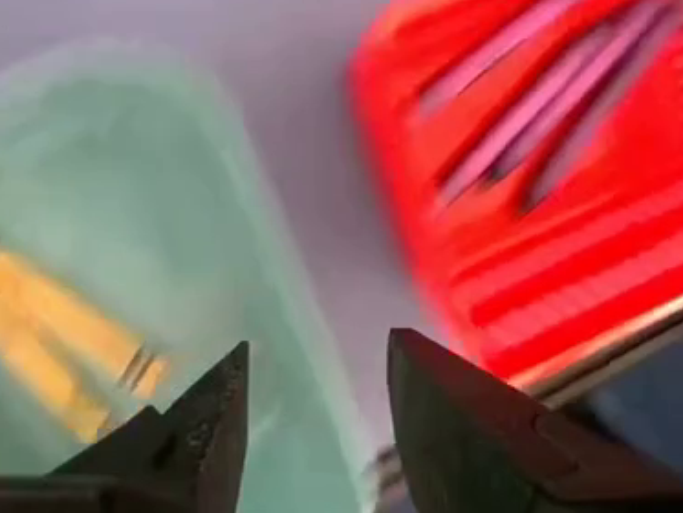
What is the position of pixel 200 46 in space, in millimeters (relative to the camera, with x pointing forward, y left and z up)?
(179, 44, 65)

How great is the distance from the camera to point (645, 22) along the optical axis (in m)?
0.223

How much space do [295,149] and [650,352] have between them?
189 mm

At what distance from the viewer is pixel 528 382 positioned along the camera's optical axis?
18.9cm

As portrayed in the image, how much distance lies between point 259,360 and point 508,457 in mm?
151

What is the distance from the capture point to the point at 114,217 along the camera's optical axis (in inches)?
7.01

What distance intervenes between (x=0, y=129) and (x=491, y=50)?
0.157 meters

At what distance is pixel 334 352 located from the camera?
8.89 inches

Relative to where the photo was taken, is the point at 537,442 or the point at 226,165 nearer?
the point at 537,442

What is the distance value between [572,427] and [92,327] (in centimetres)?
15.1

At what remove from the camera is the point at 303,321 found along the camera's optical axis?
8.53 inches

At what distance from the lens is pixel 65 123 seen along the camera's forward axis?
0.168 metres

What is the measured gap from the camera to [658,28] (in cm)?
22.5

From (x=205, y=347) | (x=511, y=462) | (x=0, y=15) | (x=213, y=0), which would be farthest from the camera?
(x=205, y=347)

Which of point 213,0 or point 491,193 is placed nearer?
point 213,0

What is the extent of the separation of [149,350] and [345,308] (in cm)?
7.3

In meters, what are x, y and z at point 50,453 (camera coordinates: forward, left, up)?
(0.187, 0.098, -0.066)

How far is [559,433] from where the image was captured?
0.071 m

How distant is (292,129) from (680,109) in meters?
0.149

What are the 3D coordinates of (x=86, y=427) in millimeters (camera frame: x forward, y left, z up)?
(189, 85, -58)

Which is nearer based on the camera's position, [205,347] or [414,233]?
[414,233]

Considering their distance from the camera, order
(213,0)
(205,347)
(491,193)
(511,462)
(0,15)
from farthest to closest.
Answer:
(491,193) → (205,347) → (213,0) → (0,15) → (511,462)

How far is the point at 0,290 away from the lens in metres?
0.164
